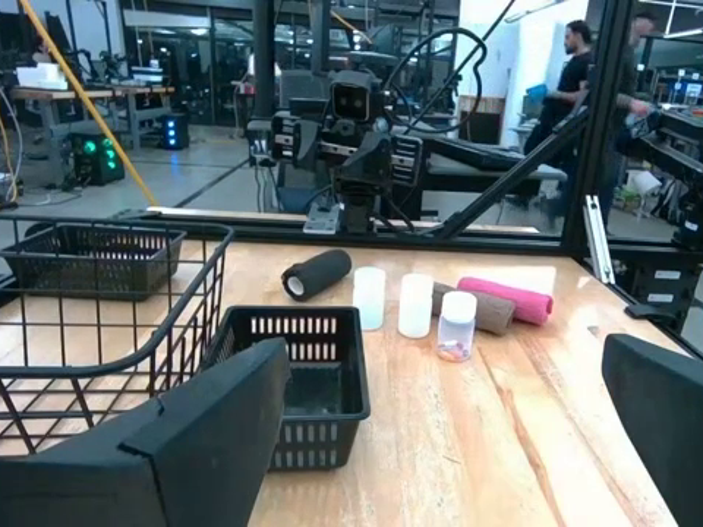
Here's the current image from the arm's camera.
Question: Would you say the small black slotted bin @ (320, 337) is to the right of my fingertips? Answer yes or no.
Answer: no

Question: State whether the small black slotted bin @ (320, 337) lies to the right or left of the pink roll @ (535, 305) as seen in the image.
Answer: left

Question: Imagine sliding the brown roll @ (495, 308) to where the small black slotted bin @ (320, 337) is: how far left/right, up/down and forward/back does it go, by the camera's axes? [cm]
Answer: left by 17.3, down by 1.9 and back by 8.6

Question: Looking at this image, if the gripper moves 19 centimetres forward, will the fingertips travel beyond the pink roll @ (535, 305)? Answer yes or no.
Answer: no

